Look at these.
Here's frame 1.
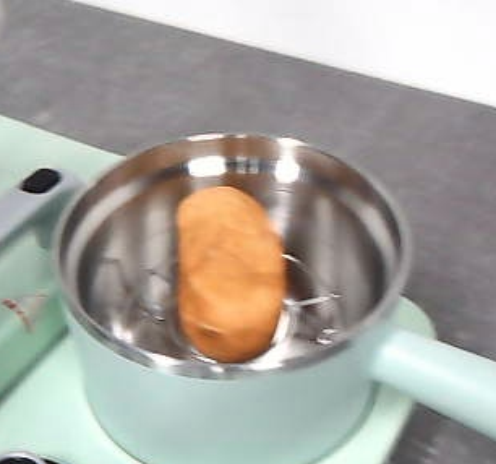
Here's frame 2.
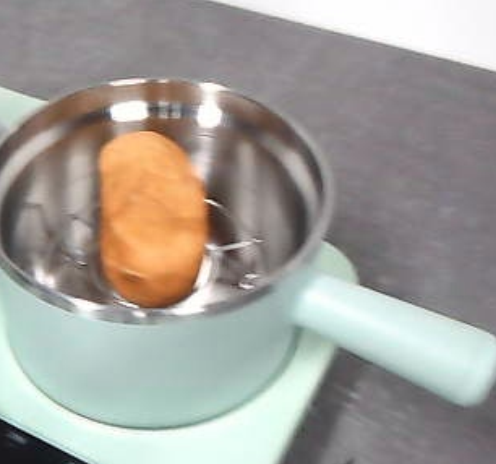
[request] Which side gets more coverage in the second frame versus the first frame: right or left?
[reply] right
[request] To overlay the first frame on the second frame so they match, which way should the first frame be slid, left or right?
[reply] left
